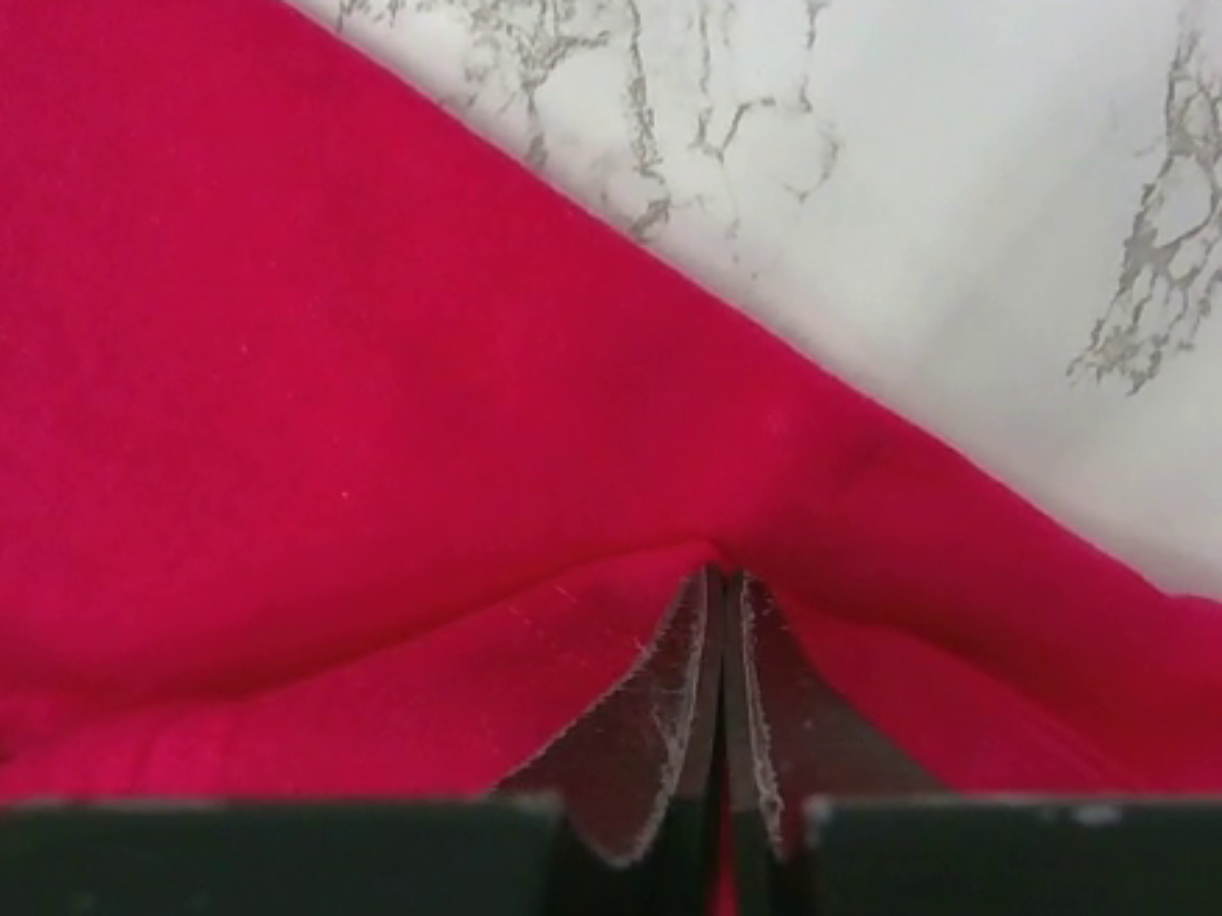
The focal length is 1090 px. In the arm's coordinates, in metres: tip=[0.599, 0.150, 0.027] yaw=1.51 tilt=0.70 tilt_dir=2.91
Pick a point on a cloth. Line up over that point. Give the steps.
Cloth: at (293, 455)
Where the gripper would land: (721, 594)
Gap right in the picture ≈ -0.055 m
Gap up in the picture ≈ 0.022 m
Picture right, in the arm's axes = (cos(yaw), sin(yaw)) = (cos(1.51), sin(1.51)) = (0.061, 0.998)
Picture up, in the arm's axes = (-sin(yaw), cos(yaw)) = (-0.998, 0.061)
Move = gap right × picture right + gap up × picture up = -0.055 × (0.061, 0.998) + 0.022 × (-0.998, 0.061) = (-0.025, -0.054) m
New position = tip + move = (0.599, 0.150) + (-0.025, -0.054) = (0.574, 0.096) m
Length of the move = √((-0.025)² + (-0.054)²) = 0.060 m
Lined up to begin with (within 0.02 m)? 0.060 ≥ 0.02, so no
